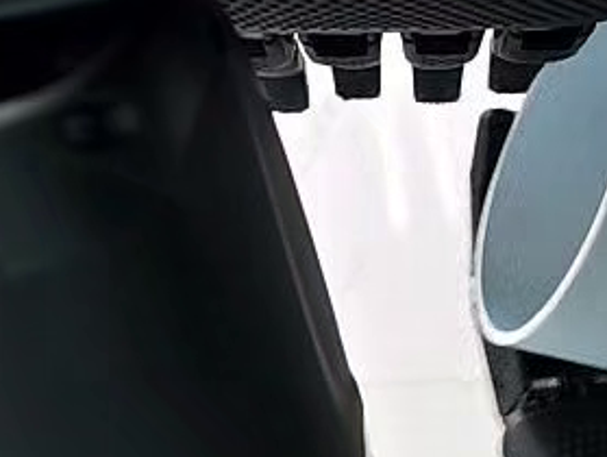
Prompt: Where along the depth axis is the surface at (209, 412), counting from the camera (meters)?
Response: 0.059 metres

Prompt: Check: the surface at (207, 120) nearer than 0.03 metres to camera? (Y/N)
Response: N

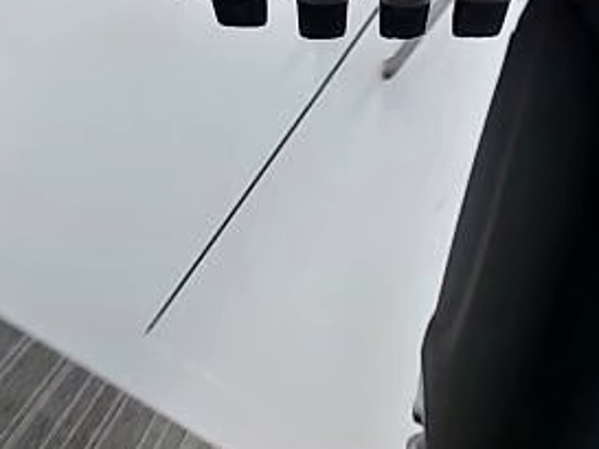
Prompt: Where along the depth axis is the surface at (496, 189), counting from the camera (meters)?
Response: 0.060 metres

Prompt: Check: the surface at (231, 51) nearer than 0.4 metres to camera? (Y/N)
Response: N

